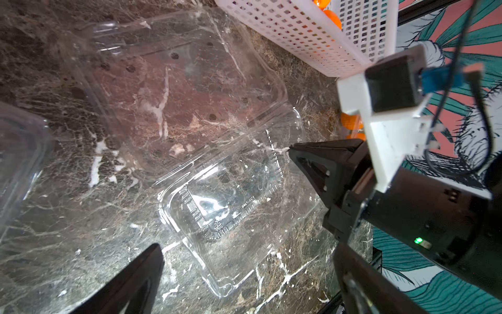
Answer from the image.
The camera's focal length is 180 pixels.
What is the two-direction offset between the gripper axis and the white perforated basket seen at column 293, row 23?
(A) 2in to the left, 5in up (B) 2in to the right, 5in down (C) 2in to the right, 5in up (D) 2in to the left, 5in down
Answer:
C
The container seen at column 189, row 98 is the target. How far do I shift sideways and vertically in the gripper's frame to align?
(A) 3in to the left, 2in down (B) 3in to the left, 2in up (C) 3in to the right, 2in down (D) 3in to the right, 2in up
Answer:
B
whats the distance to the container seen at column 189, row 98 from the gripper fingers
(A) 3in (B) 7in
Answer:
B
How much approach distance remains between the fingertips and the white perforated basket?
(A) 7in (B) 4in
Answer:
A
